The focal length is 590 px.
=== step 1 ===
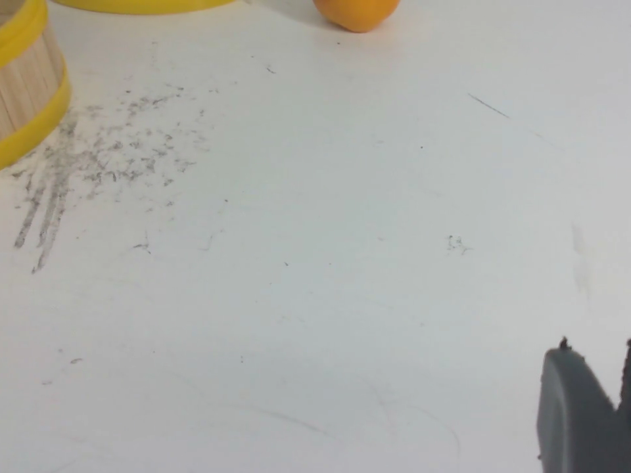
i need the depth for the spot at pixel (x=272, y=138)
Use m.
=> 0.361
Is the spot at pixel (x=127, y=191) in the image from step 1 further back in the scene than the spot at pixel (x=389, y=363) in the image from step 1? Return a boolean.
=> True
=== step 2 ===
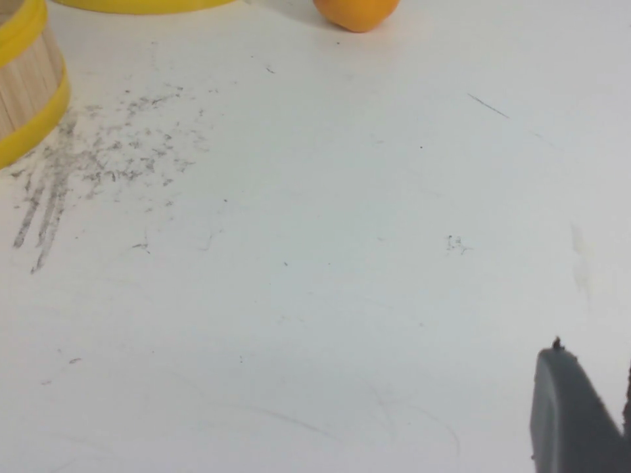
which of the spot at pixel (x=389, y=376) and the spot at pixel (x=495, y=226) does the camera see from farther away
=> spot at pixel (x=495, y=226)
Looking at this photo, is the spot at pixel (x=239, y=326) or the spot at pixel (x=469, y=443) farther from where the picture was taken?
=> spot at pixel (x=239, y=326)
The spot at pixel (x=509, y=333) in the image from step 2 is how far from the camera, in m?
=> 0.250
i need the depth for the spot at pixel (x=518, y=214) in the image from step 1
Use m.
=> 0.303
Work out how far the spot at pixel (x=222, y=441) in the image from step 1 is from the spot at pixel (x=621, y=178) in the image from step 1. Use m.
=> 0.250
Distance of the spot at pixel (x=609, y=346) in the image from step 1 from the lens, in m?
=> 0.243
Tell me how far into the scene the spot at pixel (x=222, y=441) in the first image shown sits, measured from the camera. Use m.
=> 0.221
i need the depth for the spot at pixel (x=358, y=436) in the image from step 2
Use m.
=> 0.220
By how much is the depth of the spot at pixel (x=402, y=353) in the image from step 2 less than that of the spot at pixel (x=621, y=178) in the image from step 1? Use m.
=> 0.076
